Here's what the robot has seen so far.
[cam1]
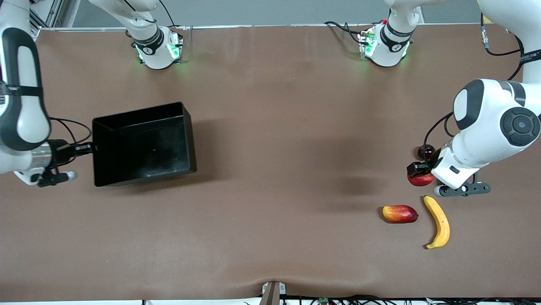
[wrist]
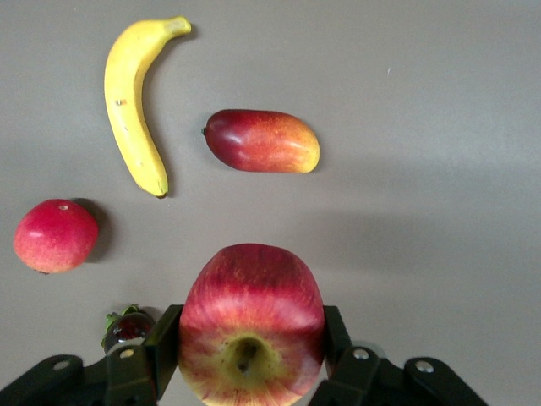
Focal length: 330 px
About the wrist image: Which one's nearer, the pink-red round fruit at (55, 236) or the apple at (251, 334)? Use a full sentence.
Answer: Of the pink-red round fruit at (55, 236) and the apple at (251, 334), the shallower in depth is the apple.
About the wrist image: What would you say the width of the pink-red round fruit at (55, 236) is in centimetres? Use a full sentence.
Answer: The width of the pink-red round fruit at (55, 236) is 7.3 centimetres.
